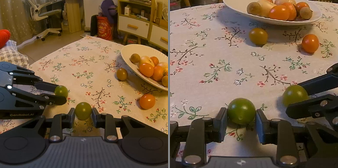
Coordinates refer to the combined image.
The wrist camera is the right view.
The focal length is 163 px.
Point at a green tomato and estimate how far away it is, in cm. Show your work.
Position in the image: (241, 110)
Opposite edges: (239, 126), (243, 98)
Size in pixels = √((243 − 239)² + (126 − 98)²) = 28 px
Physical size ≈ 2.8 cm
Distance = focal length × physical size / size in pixels = 163 × 2.8 / 28 = 16.3 cm
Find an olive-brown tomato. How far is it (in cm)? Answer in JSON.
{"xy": [258, 36], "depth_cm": 25.5}
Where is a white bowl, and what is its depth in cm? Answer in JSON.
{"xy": [237, 0], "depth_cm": 34.0}
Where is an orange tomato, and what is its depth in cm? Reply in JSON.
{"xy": [310, 43], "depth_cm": 24.6}
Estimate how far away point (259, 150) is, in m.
0.14
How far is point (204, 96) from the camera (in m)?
0.19
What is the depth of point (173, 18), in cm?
33.3
